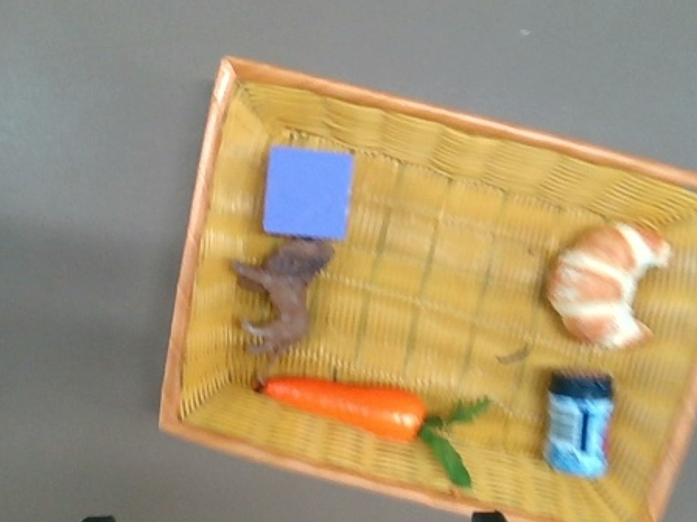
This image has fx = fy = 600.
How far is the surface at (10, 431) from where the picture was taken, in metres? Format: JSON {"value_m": 0.512}
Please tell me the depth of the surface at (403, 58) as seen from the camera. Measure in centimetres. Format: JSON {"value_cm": 49.3}
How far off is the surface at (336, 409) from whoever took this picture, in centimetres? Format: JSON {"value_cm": 48.2}
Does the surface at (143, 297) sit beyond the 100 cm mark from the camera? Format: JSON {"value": false}
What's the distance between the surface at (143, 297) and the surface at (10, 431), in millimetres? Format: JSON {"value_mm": 173}
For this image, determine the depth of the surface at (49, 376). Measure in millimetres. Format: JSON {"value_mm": 509}
